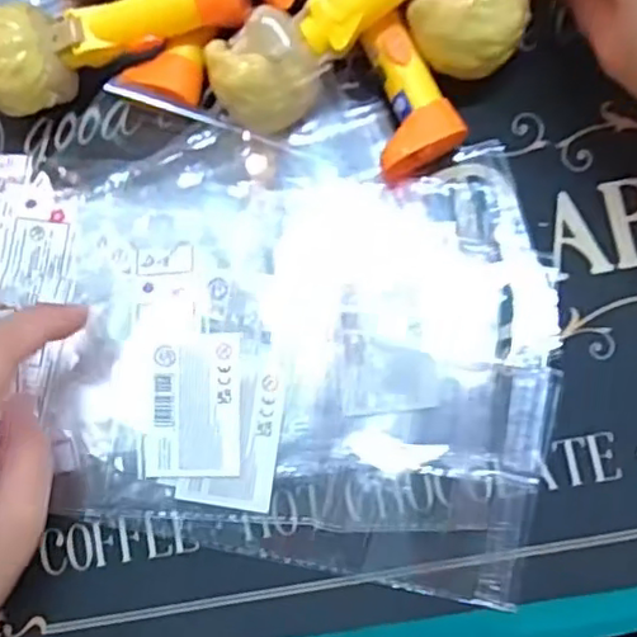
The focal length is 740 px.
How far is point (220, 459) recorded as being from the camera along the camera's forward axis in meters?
0.299

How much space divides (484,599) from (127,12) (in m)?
0.280

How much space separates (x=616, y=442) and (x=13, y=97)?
29.0cm

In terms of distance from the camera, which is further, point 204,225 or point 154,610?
point 204,225

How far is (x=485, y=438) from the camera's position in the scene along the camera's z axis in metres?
0.300

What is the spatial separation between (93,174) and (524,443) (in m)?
0.223

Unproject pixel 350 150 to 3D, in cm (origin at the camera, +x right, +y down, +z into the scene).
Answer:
(1.3, -7.2, 33.5)

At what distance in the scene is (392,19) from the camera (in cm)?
32.6

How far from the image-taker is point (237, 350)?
1.014 ft

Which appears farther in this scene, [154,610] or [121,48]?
[121,48]

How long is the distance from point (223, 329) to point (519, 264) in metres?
0.127

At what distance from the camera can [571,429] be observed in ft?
1.000

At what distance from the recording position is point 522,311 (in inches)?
12.27

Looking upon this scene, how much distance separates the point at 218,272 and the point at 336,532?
12.1 cm

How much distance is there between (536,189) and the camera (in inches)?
13.08

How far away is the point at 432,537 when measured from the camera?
291 millimetres

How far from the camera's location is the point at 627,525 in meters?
0.294

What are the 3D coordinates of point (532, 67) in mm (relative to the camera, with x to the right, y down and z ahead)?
(94, -109, 350)

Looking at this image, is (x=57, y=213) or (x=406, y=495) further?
(x=57, y=213)

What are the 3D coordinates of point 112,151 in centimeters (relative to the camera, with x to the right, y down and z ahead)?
(-9.5, -7.6, 34.4)

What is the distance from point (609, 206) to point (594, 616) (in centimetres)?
17.0
